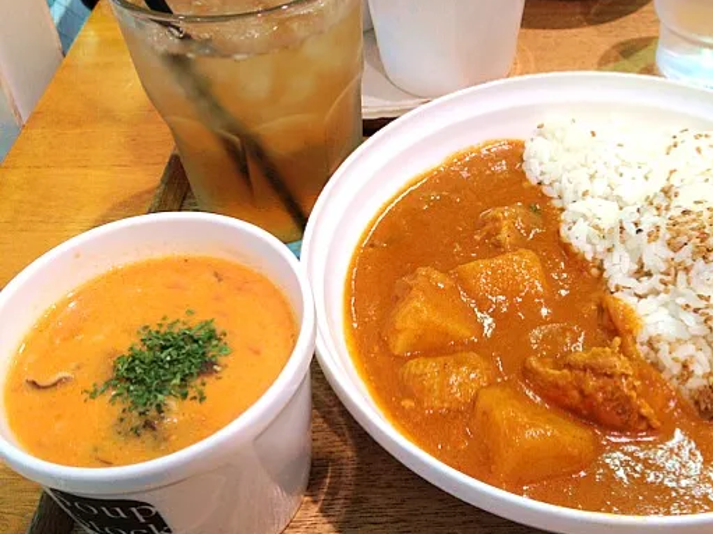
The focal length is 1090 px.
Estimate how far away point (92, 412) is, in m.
0.30
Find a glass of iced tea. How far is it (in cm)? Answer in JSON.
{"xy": [250, 55], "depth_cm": 37.2}
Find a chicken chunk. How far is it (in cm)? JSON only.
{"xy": [593, 388], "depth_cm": 34.4}
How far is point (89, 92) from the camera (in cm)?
50.4
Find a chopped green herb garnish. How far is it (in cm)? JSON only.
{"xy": [163, 370], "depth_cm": 30.2}
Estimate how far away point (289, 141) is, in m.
0.41
